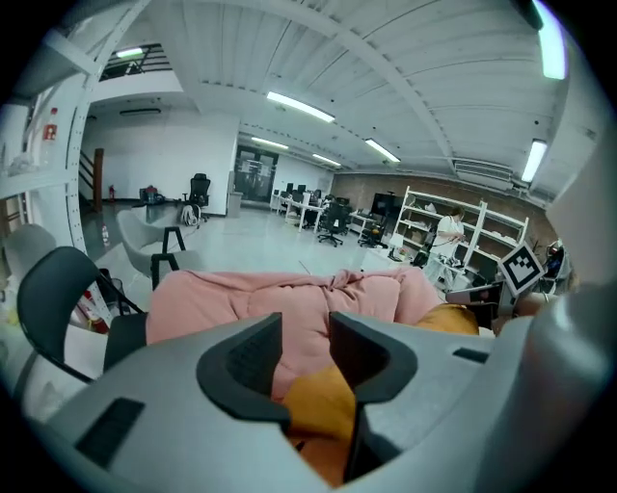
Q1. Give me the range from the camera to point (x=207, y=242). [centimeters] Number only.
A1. 221.8

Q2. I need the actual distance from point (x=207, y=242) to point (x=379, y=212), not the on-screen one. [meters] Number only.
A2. 4.788

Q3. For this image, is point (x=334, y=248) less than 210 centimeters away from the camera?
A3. No.

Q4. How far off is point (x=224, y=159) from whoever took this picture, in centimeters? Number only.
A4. 315.9

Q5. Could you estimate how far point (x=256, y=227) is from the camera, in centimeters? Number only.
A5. 350.0

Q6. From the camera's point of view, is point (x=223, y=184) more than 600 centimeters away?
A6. No.

